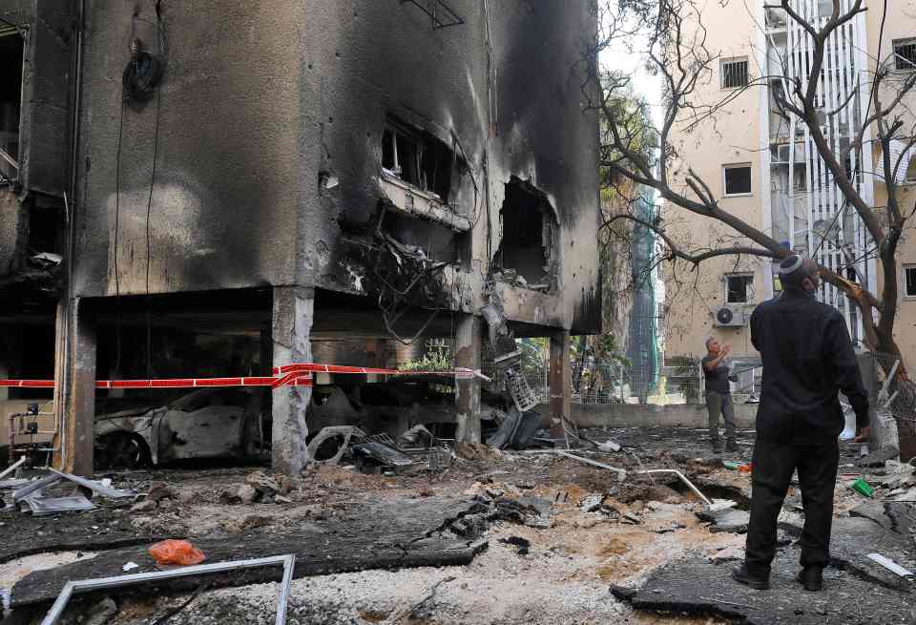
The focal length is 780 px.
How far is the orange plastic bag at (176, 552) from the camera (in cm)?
483.2
